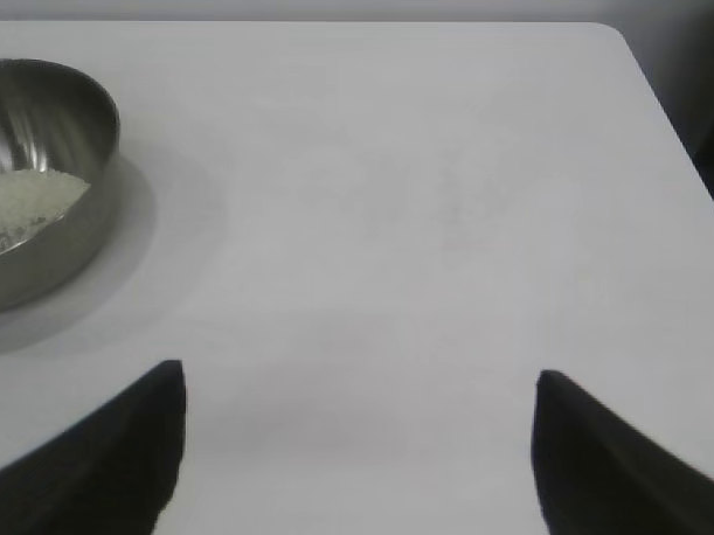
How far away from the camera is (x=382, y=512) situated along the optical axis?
0.316 m

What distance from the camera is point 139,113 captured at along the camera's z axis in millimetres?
532

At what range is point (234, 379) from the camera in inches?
14.43

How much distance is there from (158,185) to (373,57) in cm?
24.7

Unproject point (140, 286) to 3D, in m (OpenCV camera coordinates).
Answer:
(-0.147, 0.013, 0.412)

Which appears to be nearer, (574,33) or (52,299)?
(52,299)

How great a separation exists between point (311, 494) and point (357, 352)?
89 millimetres

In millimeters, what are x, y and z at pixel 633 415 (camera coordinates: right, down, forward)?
(159, 85, 346)

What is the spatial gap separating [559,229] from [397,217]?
0.118 meters

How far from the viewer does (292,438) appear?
0.342m

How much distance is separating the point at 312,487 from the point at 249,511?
3.4 cm

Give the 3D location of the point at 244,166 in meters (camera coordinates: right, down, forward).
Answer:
(-0.091, -0.082, 0.487)

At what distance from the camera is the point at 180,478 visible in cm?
10.7

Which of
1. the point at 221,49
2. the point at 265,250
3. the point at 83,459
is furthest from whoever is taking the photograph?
the point at 221,49

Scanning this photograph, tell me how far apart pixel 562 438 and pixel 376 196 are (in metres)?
0.373

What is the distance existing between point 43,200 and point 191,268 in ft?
0.439

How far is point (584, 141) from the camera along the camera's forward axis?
1.634 feet

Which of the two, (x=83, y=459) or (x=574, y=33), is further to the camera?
(x=574, y=33)

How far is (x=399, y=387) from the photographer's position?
360mm

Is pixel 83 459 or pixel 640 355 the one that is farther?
pixel 640 355

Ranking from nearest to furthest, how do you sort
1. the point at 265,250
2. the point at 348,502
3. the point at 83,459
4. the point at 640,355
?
the point at 83,459 < the point at 348,502 < the point at 640,355 < the point at 265,250

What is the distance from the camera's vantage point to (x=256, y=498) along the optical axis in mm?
322

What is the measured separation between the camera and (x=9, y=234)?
0.443 metres
